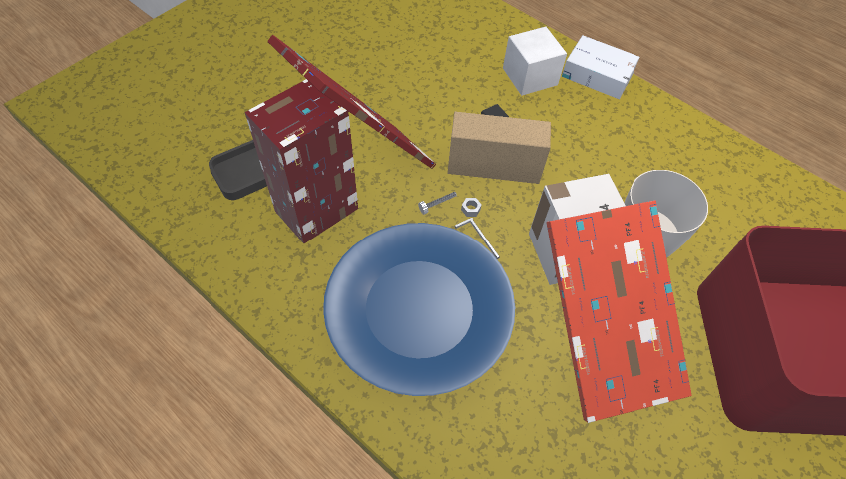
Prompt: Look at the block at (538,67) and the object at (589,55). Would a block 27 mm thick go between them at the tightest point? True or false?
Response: false

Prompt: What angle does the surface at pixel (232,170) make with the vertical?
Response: 90 deg

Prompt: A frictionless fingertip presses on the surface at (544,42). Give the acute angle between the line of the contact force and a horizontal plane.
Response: 90 deg

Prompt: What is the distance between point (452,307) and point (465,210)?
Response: 120 mm

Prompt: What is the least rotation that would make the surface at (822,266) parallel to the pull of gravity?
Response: 0 deg

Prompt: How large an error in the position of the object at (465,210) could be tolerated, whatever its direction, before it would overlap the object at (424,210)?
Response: 12 mm

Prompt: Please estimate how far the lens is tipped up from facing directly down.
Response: 32 deg

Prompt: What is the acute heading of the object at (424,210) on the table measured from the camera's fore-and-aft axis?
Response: 58 deg

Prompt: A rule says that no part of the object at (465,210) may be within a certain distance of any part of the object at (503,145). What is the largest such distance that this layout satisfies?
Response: 37 mm

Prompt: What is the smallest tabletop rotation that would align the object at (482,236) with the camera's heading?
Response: 32 deg

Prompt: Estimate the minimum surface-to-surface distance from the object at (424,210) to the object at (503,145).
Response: 30 mm

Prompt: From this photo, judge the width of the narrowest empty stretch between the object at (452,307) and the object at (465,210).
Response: 32 mm

